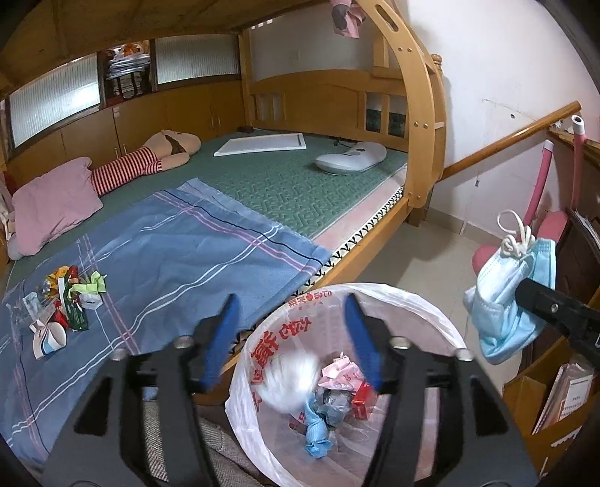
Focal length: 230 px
Operator: How far is the crumpled white tissue located at 289,380 away from the white board located at 263,144? Roughly is fine. Spell it out.
Robot: one hundred twenty-five centimetres
Operator: What's the depth to the blue sheet located at 169,262? Roughly is fine. Spell it out.
Robot: forty-five centimetres
Operator: Camera-to-white plastic bag located at 405,296 range? Roughly is fine. Spell it out.
Robot: twenty-eight centimetres
Operator: So is the crumpled white tissue located at 289,380 further from the camera than 10 centimetres, would you say? (yes/no)
Robot: yes
Operator: I'd like to know the distance between the white plastic bag located at 405,296 and the blue sheet located at 169,262. Roughly is fine. Spell it out.
Robot: forty-five centimetres
Operator: What distance separates the spot at 226,48 from the camera? Roughly is fine. Spell it out.
Robot: one hundred thirty-two centimetres
